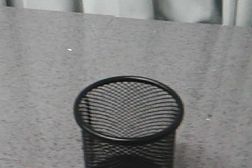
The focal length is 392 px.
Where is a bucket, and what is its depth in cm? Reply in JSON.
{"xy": [129, 149], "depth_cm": 29.7}
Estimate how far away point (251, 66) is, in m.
0.545
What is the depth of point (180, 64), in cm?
55.7
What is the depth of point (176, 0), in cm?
70.2
